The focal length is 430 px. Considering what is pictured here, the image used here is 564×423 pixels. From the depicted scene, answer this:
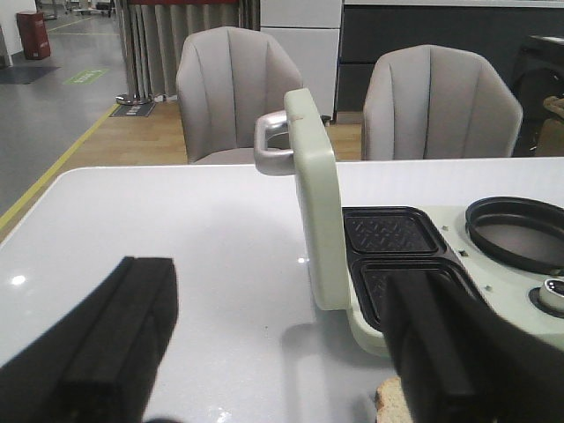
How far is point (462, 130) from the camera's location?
4.541ft

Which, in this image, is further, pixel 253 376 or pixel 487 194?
pixel 487 194

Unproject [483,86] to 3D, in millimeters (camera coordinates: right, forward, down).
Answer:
(614, 1334, -322)

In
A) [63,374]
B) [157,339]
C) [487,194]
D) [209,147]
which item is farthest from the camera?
[209,147]

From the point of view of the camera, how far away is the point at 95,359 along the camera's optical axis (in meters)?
0.073

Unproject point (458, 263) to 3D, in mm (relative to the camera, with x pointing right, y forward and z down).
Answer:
(209, 517, 86)

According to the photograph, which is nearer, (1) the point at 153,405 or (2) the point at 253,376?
(1) the point at 153,405

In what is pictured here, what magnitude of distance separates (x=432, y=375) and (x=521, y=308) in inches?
17.56

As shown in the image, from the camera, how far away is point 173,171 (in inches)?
34.76

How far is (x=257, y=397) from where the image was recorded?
1.397 ft

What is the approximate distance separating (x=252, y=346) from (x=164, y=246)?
0.239 metres

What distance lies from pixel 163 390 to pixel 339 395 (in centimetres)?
17.3

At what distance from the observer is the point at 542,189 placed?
83.9cm

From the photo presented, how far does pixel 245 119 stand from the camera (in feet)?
5.775

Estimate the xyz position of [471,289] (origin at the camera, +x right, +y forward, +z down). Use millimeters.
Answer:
(208, 480, 108)

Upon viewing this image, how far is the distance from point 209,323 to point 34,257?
29.3 cm

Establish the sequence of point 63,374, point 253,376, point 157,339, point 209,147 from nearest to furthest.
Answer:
point 63,374
point 157,339
point 253,376
point 209,147

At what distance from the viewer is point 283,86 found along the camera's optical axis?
1.675 meters

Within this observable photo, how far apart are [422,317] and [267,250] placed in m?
0.559

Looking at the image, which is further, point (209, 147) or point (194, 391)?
point (209, 147)

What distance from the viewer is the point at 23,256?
2.037ft

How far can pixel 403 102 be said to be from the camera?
4.504 feet
